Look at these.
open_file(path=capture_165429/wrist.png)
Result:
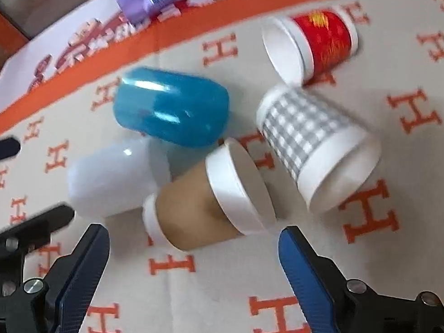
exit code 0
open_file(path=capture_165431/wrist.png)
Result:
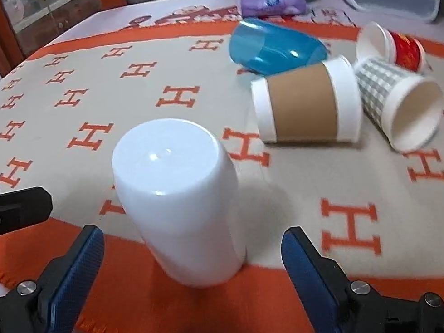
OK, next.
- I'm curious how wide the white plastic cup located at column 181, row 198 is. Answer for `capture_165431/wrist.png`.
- About 5.4 centimeters.
